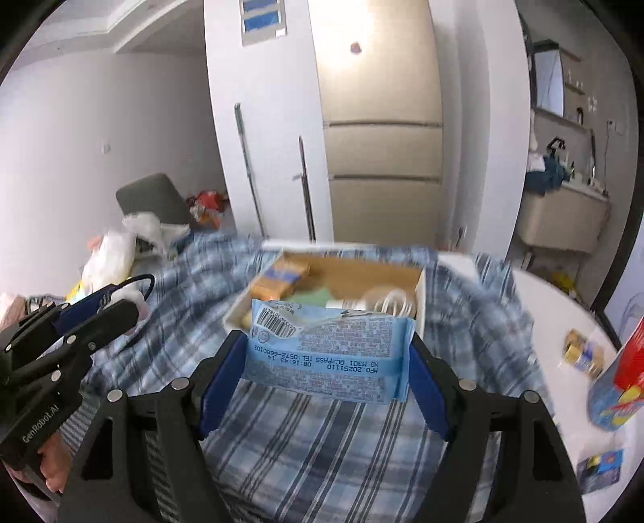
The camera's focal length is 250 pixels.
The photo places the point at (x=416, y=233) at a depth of 114.0 cm.
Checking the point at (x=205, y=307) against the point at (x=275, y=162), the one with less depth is the point at (x=205, y=307).
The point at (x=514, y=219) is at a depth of 100.9 cm.
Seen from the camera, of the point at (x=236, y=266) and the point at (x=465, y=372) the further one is the point at (x=236, y=266).
